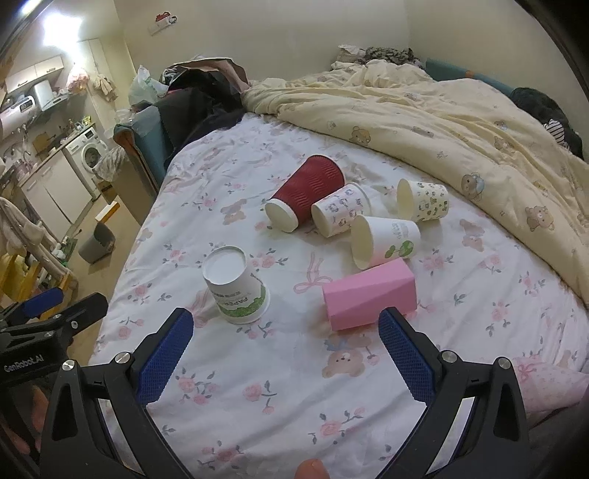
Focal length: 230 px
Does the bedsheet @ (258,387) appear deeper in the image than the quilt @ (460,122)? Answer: No
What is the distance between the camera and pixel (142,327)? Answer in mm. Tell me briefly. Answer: The range from the camera to pixel (142,327) is 256 mm.
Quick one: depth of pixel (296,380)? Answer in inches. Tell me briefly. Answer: Relative to the camera, pixel (296,380) sits at a depth of 8.1 in.
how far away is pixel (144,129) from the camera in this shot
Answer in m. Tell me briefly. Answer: The depth of pixel (144,129) is 0.473 m.
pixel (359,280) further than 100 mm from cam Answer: Yes
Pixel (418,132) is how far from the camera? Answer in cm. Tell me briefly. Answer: Pixel (418,132) has a depth from the camera of 39.5 cm.
